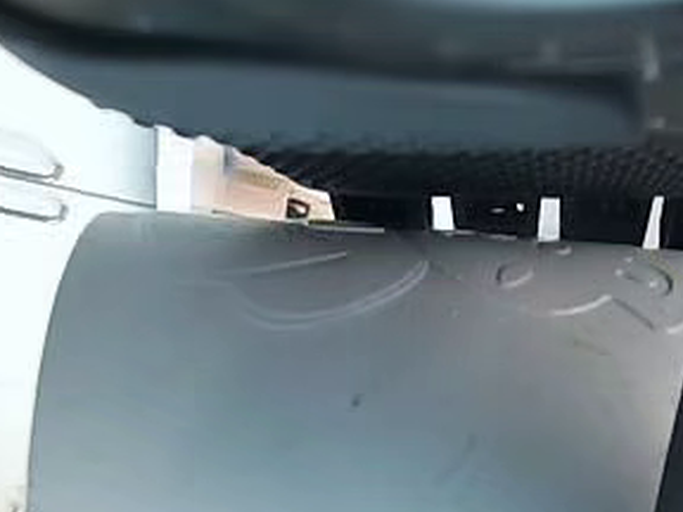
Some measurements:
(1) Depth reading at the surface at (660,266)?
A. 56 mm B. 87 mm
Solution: B. 87 mm
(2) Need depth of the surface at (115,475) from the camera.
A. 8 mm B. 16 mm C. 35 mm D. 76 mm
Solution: D. 76 mm
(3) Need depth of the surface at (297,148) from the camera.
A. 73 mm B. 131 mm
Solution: A. 73 mm
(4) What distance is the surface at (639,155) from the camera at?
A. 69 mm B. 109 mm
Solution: A. 69 mm
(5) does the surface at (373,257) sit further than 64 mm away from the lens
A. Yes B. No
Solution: A. Yes
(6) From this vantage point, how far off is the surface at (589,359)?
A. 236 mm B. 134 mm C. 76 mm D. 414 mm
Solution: C. 76 mm
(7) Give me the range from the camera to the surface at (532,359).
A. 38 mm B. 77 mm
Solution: B. 77 mm
